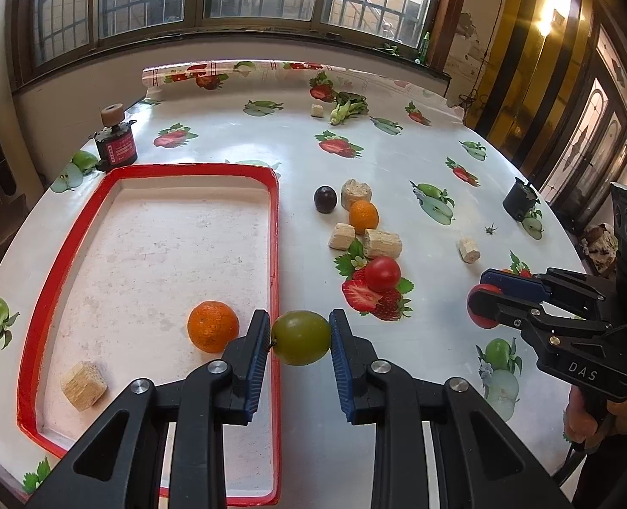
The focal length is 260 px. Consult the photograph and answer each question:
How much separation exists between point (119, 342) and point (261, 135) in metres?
0.354

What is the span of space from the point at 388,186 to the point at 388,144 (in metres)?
0.147

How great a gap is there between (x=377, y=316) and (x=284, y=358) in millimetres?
130

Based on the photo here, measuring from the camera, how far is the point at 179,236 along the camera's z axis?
22.9cm

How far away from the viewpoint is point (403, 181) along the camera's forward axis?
0.367 m

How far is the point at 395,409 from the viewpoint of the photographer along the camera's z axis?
2.46 inches

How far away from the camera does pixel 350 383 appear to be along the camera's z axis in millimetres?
77

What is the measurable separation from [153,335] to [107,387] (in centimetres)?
6.1

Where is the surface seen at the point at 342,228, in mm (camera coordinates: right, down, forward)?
(27, -24, 244)

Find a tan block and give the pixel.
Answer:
[84, 386]

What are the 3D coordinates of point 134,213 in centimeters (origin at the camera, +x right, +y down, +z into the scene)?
(-19.6, -4.5, 23.6)

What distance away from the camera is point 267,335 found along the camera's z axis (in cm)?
11.0

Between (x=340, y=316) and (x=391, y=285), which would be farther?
(x=391, y=285)

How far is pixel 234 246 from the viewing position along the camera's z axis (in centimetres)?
23.5

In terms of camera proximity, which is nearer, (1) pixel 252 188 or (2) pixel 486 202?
(1) pixel 252 188

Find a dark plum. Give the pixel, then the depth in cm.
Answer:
(325, 199), 27.5 cm

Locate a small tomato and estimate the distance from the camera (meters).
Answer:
(382,274), 0.221 meters

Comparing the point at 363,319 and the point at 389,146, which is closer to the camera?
the point at 363,319

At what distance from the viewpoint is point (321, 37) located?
93.7 cm

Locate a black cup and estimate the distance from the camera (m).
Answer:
(519, 203), 0.370 m

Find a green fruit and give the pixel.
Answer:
[302, 337]

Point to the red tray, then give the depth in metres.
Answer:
(275, 243), 0.212 metres

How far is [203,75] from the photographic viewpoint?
399mm
